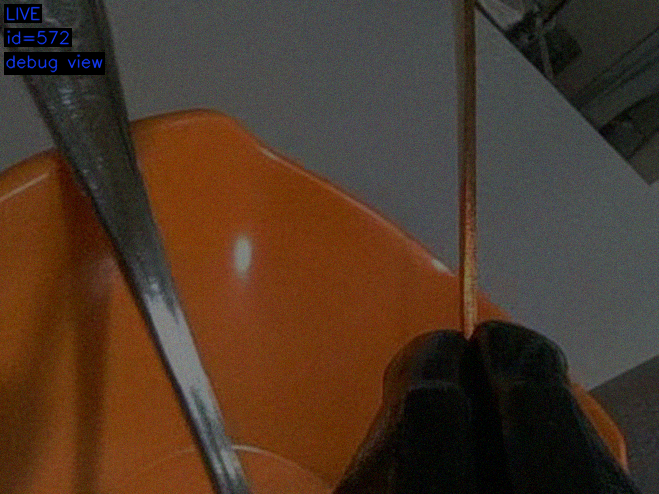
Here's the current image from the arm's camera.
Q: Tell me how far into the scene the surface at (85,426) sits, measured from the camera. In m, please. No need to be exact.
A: 0.15 m
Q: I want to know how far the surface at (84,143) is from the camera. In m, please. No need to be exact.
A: 0.12 m
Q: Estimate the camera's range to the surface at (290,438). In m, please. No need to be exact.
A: 0.19 m
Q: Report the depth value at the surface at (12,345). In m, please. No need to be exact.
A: 0.13 m
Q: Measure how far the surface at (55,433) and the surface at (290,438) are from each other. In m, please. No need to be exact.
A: 0.07 m
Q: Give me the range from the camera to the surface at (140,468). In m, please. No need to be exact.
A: 0.16 m
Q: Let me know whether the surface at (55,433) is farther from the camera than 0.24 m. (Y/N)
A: N
